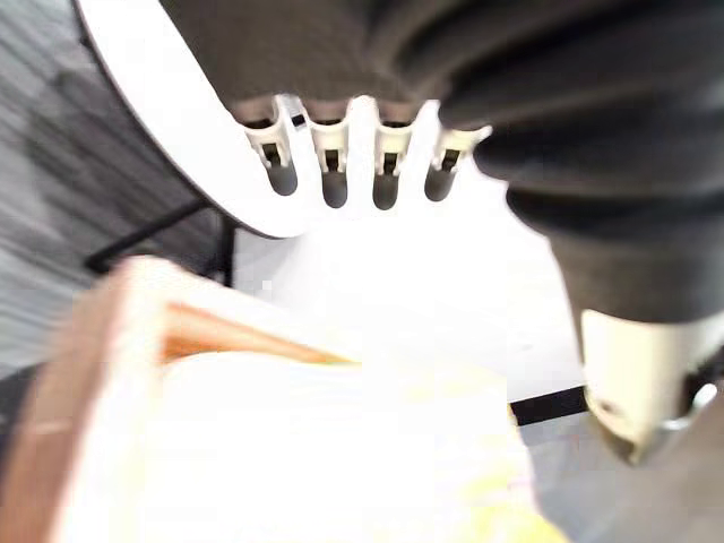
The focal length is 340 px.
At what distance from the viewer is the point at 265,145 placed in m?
0.123

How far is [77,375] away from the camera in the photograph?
131mm

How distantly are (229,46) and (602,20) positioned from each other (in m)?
0.068

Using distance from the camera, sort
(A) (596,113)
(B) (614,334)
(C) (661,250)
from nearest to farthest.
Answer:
1. (A) (596,113)
2. (C) (661,250)
3. (B) (614,334)

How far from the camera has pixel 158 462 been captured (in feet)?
0.370

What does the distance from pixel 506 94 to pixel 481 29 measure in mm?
11

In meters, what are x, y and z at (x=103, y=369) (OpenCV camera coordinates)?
(-0.096, 0.031, 0.122)

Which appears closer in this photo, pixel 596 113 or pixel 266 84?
pixel 596 113

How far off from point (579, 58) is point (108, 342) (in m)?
0.163

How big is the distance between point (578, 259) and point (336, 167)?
0.100 metres

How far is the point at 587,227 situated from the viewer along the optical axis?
8.4 centimetres

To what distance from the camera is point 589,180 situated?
0.071m

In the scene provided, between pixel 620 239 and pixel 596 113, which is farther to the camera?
pixel 620 239

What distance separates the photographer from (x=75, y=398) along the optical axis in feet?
0.401

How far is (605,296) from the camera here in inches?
4.05

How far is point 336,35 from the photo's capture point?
0.067 meters

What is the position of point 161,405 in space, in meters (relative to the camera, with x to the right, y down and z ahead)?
(-0.075, 0.044, 0.123)

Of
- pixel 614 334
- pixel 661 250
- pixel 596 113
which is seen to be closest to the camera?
pixel 596 113

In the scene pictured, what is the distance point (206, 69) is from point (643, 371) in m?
0.165

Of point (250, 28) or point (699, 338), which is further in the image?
point (699, 338)

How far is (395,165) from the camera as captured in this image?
149 millimetres

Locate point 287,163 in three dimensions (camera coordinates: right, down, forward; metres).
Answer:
(-0.034, -0.048, 0.138)

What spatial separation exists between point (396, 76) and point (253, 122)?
5.2 cm
